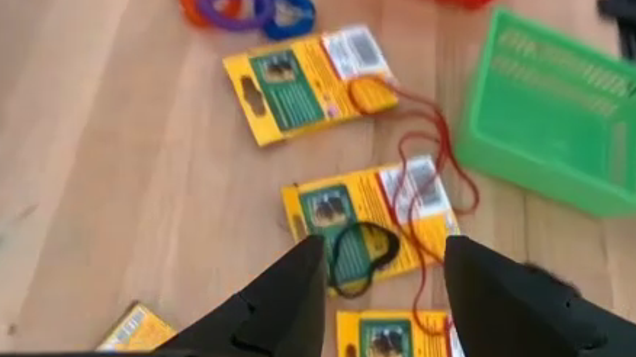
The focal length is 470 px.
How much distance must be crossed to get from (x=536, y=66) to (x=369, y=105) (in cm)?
13.7

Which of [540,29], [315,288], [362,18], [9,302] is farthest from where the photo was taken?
[362,18]

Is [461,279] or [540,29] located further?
[540,29]

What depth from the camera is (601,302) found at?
319 mm

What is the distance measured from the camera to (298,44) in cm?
34.0

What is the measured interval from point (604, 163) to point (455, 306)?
1.075 feet

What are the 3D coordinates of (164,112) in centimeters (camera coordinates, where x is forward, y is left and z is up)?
(31.4, 10.0, 4.4)

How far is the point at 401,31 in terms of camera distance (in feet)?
1.23

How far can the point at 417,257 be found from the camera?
0.30 m

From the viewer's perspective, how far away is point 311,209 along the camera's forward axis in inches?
11.70

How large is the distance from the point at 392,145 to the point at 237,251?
5.15 inches

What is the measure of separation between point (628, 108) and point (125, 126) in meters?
0.37

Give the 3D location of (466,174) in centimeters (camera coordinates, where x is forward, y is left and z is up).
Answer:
(33.6, -10.8, 0.3)

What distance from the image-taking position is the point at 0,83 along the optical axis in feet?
0.99

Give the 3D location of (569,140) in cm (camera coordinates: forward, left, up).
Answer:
(36.4, -20.2, 3.1)

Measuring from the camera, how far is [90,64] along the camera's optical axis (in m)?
0.32

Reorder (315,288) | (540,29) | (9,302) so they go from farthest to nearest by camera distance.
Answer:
(540,29), (9,302), (315,288)

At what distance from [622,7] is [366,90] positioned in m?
0.29

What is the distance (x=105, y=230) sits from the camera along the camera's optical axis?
0.28m

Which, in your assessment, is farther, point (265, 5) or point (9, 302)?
point (265, 5)

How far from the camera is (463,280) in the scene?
0.09m

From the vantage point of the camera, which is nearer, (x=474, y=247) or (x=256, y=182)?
(x=474, y=247)

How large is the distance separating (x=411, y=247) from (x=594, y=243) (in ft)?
0.49
